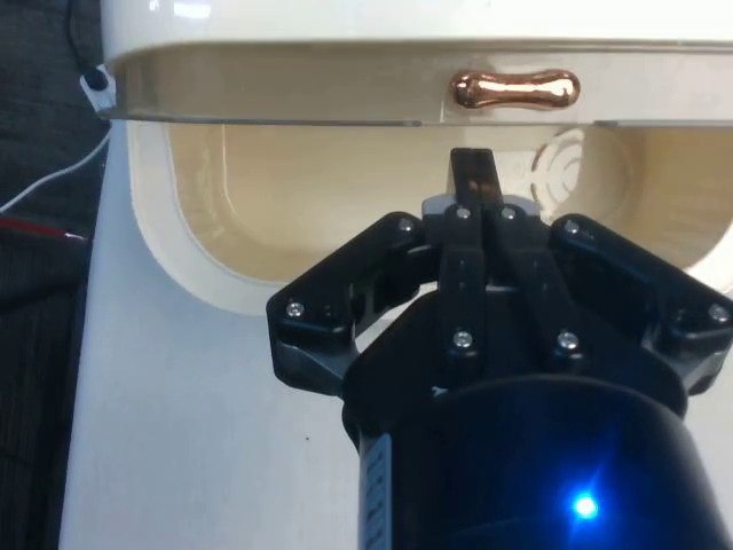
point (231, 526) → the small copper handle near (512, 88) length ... 43.0 centimetres
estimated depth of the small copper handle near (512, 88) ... 25.3 centimetres
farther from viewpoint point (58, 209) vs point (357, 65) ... point (58, 209)
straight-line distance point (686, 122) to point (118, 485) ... 47.7 centimetres
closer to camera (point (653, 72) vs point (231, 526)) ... point (653, 72)
